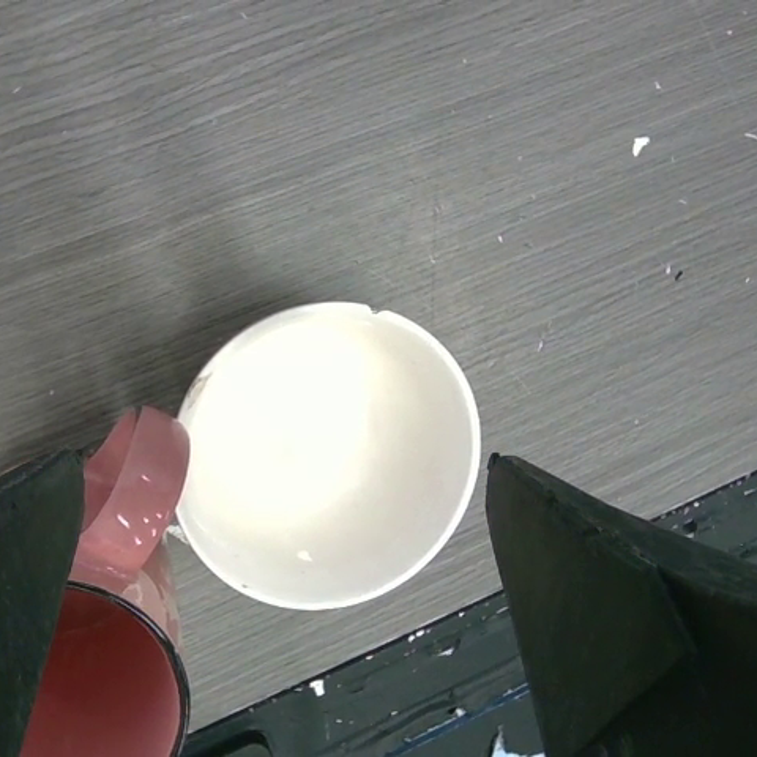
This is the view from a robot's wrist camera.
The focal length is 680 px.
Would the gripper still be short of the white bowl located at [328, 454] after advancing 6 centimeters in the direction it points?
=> Yes.
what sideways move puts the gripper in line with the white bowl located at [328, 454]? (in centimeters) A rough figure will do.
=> Maybe 2 centimeters right.
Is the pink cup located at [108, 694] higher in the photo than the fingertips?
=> No.
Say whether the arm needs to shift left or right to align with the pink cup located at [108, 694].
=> It's left for the pink cup located at [108, 694].
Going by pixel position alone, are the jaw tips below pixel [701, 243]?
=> Yes.
